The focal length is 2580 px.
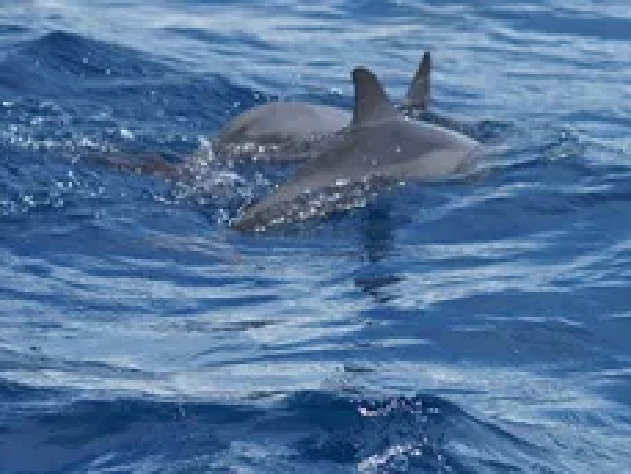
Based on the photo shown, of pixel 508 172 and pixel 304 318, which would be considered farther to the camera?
pixel 508 172

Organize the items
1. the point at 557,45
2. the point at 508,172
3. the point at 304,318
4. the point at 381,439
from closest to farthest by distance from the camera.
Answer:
the point at 381,439 → the point at 304,318 → the point at 508,172 → the point at 557,45

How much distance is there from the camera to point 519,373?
1248 centimetres

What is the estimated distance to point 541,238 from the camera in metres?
14.7

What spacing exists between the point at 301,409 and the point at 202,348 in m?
1.46

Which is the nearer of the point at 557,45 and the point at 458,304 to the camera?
the point at 458,304

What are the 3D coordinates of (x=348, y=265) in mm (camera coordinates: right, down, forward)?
(181, 158, 14099)

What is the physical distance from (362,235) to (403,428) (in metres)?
3.89

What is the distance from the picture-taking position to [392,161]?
15.5m

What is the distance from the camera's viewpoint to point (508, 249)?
14.5m

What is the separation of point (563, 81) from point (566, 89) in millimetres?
245

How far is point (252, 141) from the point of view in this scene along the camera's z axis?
1614 centimetres

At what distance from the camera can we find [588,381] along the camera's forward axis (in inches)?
489

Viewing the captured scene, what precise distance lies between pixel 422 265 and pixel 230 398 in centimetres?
294

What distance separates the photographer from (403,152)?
1555cm

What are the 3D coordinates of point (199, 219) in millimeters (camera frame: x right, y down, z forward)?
(-665, -103, 14896)

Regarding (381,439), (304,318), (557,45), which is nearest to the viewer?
(381,439)

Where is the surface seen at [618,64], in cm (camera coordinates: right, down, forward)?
(222, -126, 1883)

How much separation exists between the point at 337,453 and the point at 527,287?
3274mm

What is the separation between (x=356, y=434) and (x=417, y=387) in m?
1.13

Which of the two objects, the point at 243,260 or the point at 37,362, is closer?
the point at 37,362

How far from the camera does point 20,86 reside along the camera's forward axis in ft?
57.2

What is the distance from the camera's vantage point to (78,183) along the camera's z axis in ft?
50.1
